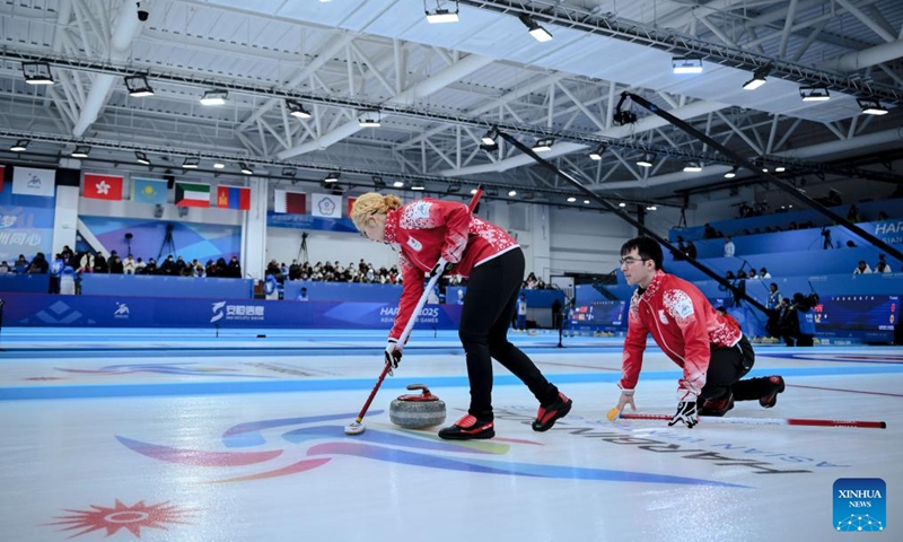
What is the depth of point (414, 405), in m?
3.14
